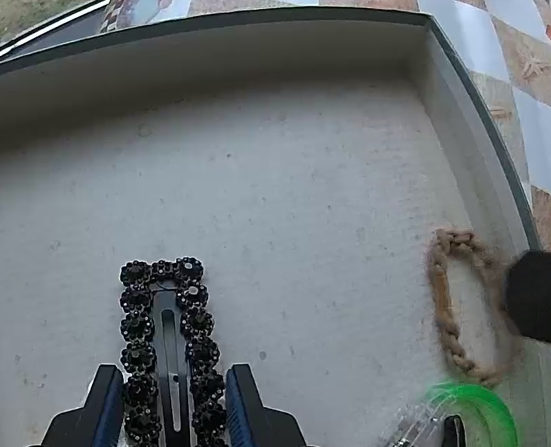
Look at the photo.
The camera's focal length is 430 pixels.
Q1. Camera-to-surface at (372, 278) range?
A1. 15.8 cm

Q2. which is deeper the surface at (7, 162) or the box near (475, 121)
A2. The box near (475, 121)

Q3. The black hair clip near (171, 363) and the box near (475, 121): distance?
A3. 15.1 cm

Q4. The surface at (310, 0) or the black hair clip near (171, 363), farther from camera?
A4. The surface at (310, 0)

Q5. Could you estimate how far the surface at (211, 219) is from the camera?
A5. 15.2 cm

Q6. closer to camera: the surface at (114, 10) or the surface at (224, 197)?
A6. The surface at (224, 197)

